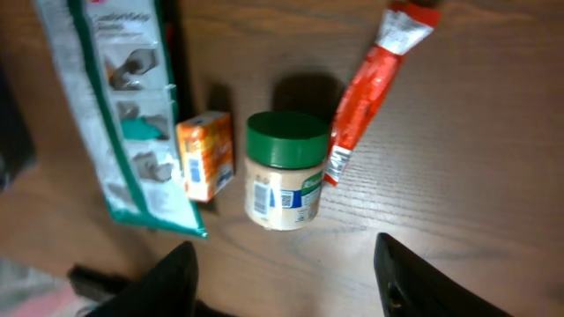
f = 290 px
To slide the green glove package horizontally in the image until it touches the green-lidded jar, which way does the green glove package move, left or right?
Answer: right
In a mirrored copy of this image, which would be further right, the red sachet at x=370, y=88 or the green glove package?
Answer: the green glove package
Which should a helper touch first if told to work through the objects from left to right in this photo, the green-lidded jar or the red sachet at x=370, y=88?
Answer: the green-lidded jar
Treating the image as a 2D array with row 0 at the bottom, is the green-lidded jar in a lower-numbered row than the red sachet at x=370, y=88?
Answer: yes
